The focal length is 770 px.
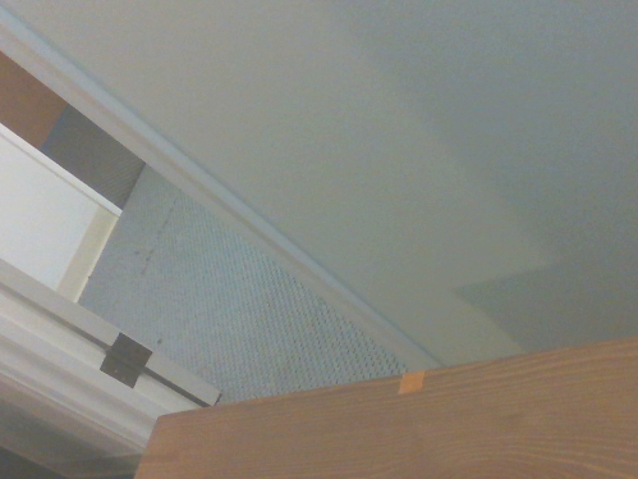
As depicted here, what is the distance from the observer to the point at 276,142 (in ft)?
2.800

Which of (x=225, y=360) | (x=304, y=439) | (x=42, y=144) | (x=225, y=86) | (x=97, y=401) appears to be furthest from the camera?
(x=42, y=144)

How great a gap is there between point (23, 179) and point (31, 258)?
300mm

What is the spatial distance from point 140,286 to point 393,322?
181.6 cm

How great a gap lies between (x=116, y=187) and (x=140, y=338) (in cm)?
120.8

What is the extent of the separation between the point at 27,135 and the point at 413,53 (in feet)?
14.970

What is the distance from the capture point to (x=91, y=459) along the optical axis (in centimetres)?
193.0

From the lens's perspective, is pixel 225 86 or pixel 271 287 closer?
pixel 225 86

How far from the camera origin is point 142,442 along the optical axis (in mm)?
1796

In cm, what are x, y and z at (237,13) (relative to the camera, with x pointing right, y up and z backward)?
(-7.6, 21.0, -72.8)

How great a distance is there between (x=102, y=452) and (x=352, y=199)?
1256 mm

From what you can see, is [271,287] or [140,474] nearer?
[140,474]

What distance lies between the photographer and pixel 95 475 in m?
2.036

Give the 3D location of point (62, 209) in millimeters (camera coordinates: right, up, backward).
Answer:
(-1013, 118, -3103)

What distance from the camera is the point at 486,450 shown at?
1.536 feet

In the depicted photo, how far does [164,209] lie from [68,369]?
1360mm

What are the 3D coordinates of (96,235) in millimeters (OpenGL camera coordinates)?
(-909, 18, -3206)

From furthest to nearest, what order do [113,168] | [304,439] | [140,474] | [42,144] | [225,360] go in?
[42,144] → [113,168] → [225,360] → [140,474] → [304,439]

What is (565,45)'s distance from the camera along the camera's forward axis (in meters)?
0.664

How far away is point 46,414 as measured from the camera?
5.765 feet

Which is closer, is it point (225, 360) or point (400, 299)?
point (400, 299)

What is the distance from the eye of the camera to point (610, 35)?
0.646 m

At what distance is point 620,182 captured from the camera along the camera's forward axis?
0.773 meters
